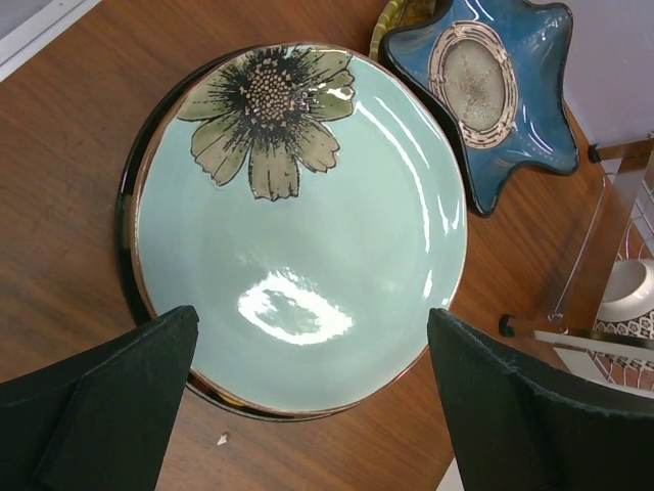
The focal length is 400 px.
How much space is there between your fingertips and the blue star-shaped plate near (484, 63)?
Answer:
29.4 centimetres
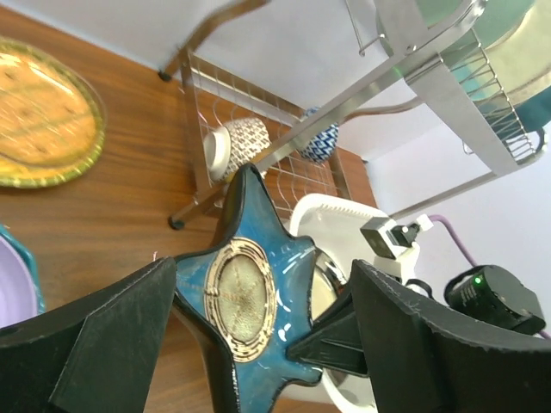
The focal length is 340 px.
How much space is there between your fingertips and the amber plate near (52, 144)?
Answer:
34.4 centimetres
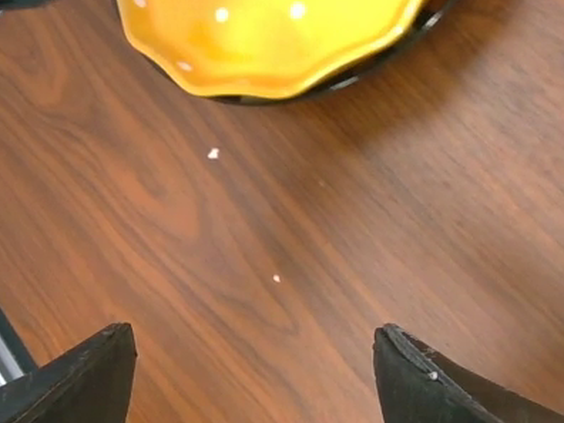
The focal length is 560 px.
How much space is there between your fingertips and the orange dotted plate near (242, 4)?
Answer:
19.3 centimetres
